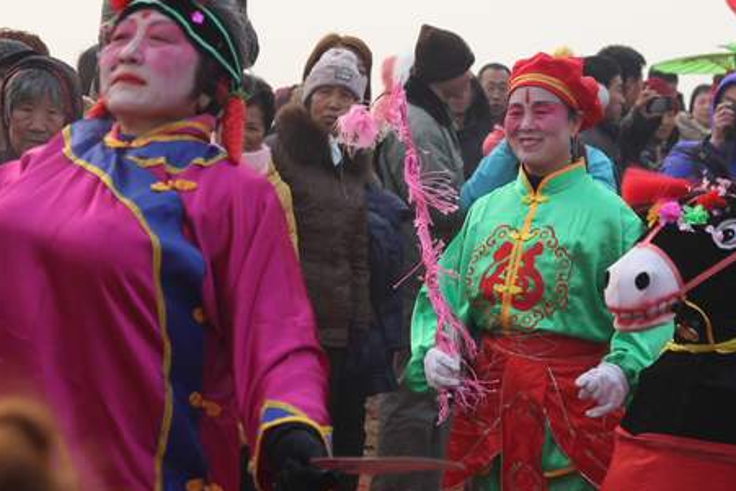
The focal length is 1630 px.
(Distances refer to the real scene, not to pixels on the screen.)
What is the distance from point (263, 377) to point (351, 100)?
153 inches

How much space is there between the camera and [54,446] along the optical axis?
4.68 feet

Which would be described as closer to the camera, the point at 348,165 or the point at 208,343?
the point at 208,343

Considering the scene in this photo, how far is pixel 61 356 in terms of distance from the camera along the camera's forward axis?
4027mm

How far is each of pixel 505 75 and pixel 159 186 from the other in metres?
7.40

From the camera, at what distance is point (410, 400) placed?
894cm

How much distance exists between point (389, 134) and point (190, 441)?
486 centimetres

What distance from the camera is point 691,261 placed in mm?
4889

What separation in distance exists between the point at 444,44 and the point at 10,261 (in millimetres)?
5122

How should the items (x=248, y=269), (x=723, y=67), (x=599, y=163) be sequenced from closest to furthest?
(x=248, y=269), (x=599, y=163), (x=723, y=67)

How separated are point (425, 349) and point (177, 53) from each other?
87.0 inches

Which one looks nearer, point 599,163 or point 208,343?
point 208,343

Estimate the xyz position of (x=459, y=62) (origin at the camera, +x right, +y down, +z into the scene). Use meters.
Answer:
(0.50, -1.00, 8.93)

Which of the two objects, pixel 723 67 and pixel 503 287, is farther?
pixel 723 67

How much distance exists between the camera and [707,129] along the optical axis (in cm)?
1063

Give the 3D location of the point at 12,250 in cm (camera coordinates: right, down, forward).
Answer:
(-87, 1, 410)

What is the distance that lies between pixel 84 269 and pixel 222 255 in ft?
1.15

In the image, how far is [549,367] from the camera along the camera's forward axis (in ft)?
19.3

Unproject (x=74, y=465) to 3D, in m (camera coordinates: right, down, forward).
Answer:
(-0.27, 0.20, 1.55)

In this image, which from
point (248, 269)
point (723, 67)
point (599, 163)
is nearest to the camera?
point (248, 269)

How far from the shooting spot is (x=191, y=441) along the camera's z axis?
4.09 meters

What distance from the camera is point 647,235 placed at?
512cm

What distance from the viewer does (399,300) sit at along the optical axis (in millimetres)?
8589
